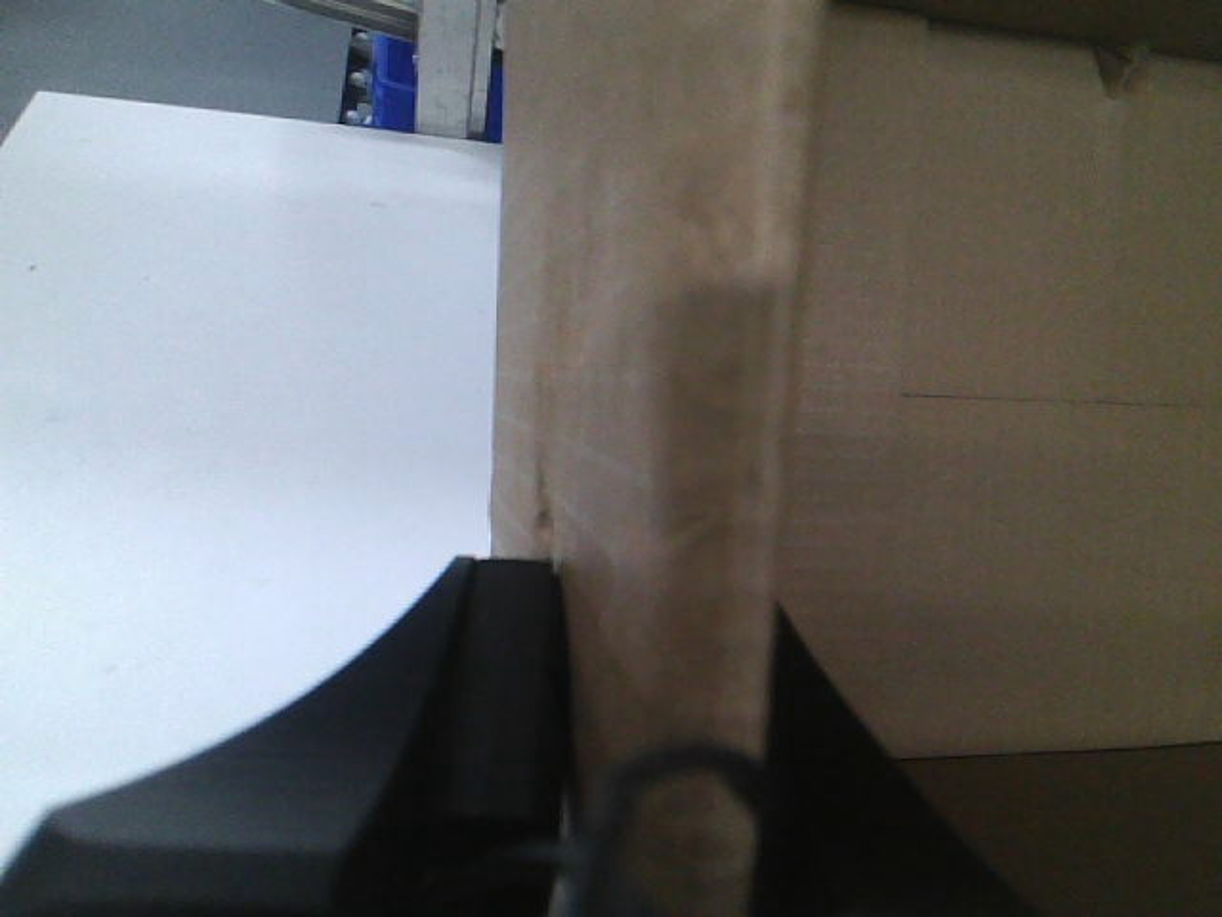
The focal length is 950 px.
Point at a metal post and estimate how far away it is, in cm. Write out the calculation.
Position in the image: (455, 65)
Endpoints: (417, 66), (489, 70)
Apparent size = √((489 - 417)² + (70 - 66)²) = 72 px
True size ≈ 5.5 cm
Distance from the camera = focal length × true size / apparent size = 950 × 5.5 / 72 = 72.6 cm
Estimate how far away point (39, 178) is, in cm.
64.1
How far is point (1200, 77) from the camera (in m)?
0.36
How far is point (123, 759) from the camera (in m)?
0.42
